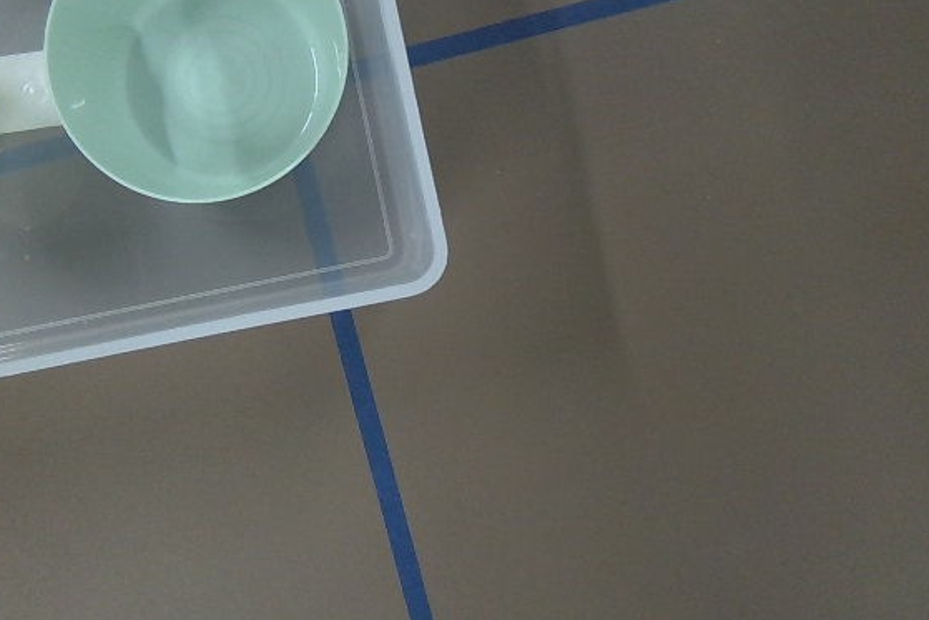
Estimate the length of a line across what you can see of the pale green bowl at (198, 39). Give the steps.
Actual size ≈ 11.9 cm
Edges: (57, 102), (337, 0)
Apparent size = √((337 − 57)² + (102 − 0)²) = 298 px
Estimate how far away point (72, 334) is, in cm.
34.5
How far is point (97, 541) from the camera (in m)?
0.34
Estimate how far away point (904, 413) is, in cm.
35.5
